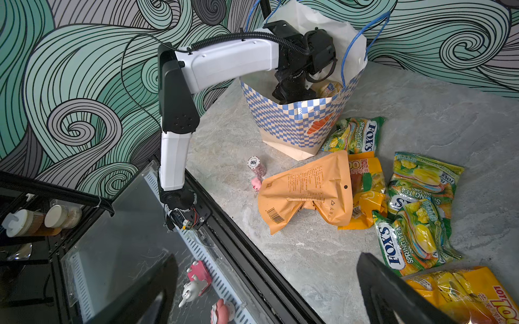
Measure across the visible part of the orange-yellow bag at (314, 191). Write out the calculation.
Actual size ≈ 23.4 cm
Edges: (258, 198), (351, 187)
Apparent size = √((351 - 258)² + (198 - 187)²) = 94 px
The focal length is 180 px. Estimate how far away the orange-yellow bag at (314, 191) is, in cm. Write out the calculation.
Depth = focal length · actual size / apparent size = 180 · 23.4 / 94 = 44.8 cm
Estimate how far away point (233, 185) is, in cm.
61.0
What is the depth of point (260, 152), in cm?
63.4
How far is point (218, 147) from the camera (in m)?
0.700
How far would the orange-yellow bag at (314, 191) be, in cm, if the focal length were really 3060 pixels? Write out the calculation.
Depth = focal length · actual size / apparent size = 3060 · 23.4 / 94 = 761.7 cm
